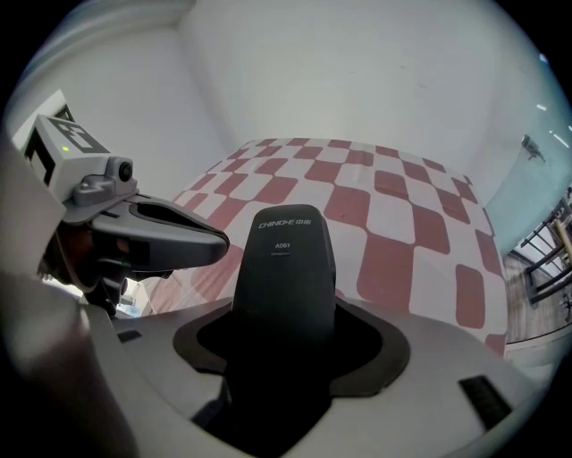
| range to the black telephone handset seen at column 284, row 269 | 8.9 cm |
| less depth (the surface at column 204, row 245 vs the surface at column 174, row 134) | The surface at column 204, row 245 |
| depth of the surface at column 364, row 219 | 17.9 cm |
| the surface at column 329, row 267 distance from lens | 8.9 cm |
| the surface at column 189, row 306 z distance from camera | 14.7 cm |
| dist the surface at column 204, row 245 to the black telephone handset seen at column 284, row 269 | 6.4 cm |
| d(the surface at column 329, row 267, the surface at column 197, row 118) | 157.0 cm |
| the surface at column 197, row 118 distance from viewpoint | 89.9 cm |
